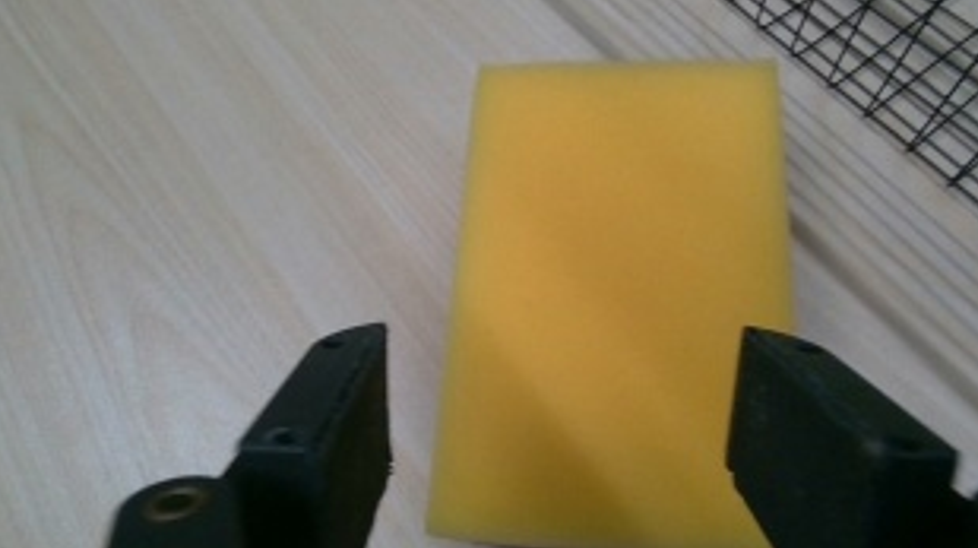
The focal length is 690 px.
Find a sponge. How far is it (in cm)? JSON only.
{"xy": [621, 289], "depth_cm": 14.0}
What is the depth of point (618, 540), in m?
0.129
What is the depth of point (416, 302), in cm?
17.7
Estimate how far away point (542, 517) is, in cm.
13.1
